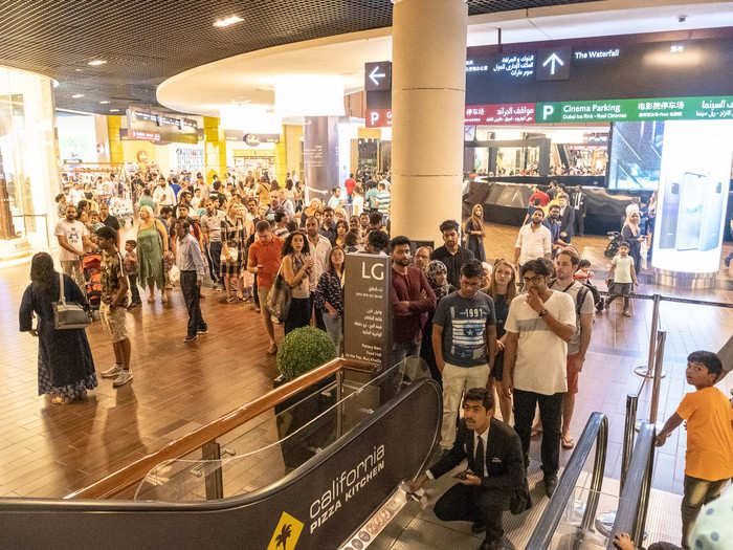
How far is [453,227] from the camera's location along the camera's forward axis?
649cm

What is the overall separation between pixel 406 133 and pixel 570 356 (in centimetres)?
366

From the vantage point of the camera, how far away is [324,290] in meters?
5.96

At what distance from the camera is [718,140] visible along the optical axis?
10.5 m

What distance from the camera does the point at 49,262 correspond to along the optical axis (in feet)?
18.4

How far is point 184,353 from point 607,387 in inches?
202

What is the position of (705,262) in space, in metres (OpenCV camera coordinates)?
(6.57, -0.24, 11.11)

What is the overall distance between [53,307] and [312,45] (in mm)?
6724

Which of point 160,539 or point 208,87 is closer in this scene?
point 160,539

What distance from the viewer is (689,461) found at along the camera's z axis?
346 cm

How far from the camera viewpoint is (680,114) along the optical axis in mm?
7348

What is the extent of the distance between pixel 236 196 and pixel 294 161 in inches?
691

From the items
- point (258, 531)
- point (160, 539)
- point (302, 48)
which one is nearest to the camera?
point (160, 539)

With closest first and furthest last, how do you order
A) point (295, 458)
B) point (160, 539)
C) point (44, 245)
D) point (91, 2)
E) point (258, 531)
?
point (160, 539)
point (258, 531)
point (295, 458)
point (91, 2)
point (44, 245)

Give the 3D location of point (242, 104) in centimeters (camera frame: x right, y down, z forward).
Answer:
(-454, -624, 2095)

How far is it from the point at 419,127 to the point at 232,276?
484cm

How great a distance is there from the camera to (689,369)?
348cm

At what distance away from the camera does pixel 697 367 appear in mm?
3438

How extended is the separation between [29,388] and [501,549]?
5.41m

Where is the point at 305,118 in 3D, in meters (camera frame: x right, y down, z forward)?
(-1.63, -4.14, 15.22)

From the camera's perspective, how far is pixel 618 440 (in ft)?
16.5

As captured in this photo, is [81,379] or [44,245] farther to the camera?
[44,245]
